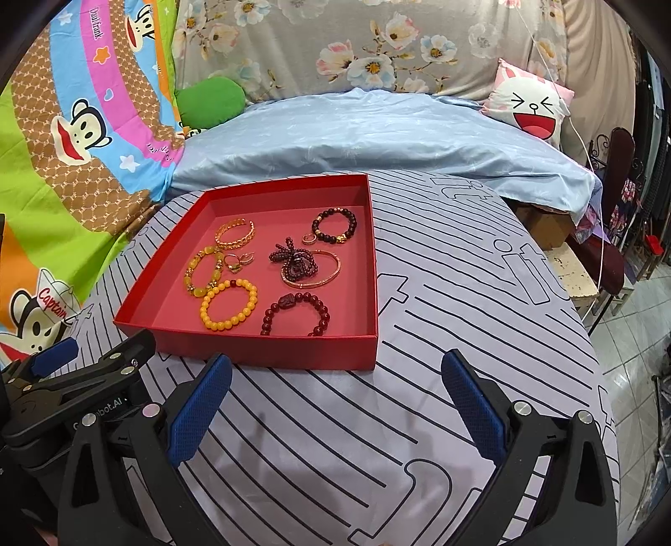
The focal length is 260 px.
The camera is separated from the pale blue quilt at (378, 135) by 20.2 inches.
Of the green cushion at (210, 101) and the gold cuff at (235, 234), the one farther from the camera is the green cushion.
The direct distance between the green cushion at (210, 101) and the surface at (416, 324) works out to 47.5 inches.
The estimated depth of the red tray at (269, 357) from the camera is 7.2 inches.
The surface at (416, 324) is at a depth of 8.4 inches.
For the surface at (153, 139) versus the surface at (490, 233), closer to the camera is the surface at (490, 233).
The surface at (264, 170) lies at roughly 20.0 inches from the camera.
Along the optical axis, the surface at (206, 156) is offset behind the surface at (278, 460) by 15.1 inches.
